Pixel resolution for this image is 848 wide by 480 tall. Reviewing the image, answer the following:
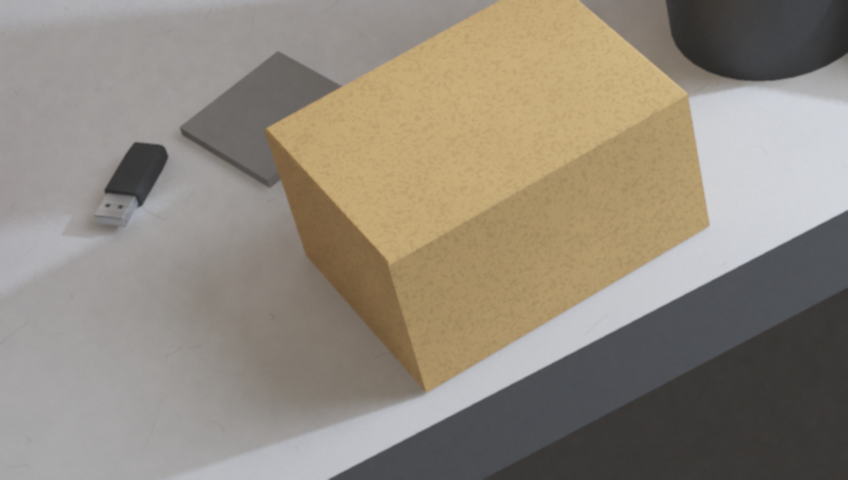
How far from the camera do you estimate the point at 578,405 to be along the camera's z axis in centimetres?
52.5

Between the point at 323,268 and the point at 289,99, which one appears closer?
the point at 323,268

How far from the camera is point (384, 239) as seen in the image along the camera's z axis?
0.776 meters

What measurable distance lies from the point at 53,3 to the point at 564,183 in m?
0.302

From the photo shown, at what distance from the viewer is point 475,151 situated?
79.7cm

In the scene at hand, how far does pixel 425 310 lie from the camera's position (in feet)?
2.587

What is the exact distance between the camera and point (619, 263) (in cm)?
82.5

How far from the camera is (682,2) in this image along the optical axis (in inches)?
34.67

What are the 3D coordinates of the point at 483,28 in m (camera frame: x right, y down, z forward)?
(0.020, -0.072, 0.840)

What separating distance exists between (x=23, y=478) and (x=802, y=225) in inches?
10.86

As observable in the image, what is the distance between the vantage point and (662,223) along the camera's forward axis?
825 mm

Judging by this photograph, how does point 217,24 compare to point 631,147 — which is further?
point 217,24

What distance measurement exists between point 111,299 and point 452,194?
154 millimetres

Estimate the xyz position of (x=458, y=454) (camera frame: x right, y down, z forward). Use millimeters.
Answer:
(7, 46, 522)

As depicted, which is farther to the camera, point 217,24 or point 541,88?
point 217,24

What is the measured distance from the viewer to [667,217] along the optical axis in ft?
2.706

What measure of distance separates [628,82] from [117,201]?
0.207 metres
